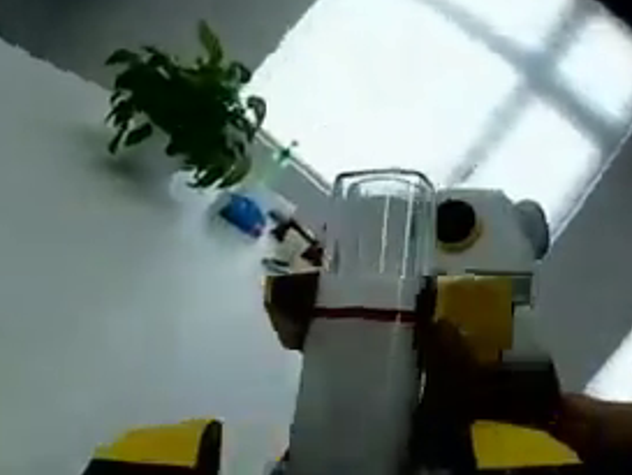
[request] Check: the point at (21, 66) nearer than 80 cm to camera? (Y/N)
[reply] N.
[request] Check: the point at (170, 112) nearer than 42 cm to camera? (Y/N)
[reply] N.
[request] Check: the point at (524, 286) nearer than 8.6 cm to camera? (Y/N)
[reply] N.
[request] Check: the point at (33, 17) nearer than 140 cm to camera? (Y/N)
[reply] N.
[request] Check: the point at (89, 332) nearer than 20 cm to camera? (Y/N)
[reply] N.
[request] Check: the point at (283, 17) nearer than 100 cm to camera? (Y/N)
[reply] N.
